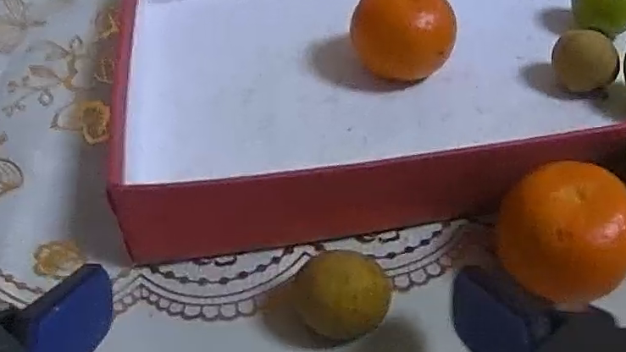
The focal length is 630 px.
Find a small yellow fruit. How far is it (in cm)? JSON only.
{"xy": [343, 292], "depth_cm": 16.3}
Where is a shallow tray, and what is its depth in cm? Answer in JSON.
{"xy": [270, 216], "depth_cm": 18.7}
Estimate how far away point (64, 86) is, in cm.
27.7
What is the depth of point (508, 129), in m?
0.24
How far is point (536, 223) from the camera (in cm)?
16.7
